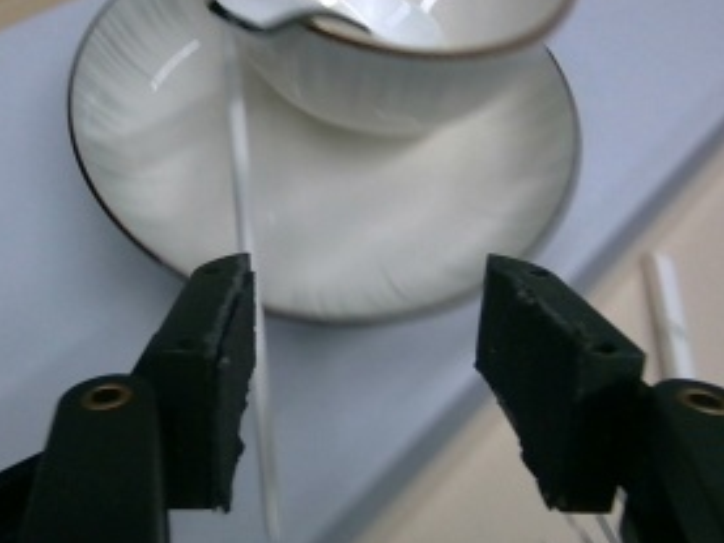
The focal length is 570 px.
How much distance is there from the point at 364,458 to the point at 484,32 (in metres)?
0.154

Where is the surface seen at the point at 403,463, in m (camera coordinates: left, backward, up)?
(-0.013, -0.178, -0.059)

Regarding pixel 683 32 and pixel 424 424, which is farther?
pixel 683 32

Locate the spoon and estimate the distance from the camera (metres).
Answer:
(267, 9), 0.129 metres

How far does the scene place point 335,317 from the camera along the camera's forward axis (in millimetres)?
166

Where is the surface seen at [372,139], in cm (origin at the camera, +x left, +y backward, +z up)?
(-0.4, -22.4, 5.2)

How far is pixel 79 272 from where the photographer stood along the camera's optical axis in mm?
188

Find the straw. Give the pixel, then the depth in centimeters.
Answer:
(665,317), 21.6 centimeters

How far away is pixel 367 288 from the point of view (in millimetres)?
187

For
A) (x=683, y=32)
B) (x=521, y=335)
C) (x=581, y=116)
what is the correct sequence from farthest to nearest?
(x=683, y=32), (x=581, y=116), (x=521, y=335)

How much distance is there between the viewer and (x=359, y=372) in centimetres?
19.0

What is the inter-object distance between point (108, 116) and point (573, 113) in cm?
16.9

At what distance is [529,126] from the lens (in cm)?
22.3

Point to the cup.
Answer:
(406, 19)

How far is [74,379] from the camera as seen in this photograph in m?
0.172

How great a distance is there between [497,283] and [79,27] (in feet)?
0.743

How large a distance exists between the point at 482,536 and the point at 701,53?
0.263 metres

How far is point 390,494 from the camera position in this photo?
0.168 m

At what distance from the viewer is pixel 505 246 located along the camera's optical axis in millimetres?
195

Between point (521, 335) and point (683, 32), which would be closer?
point (521, 335)
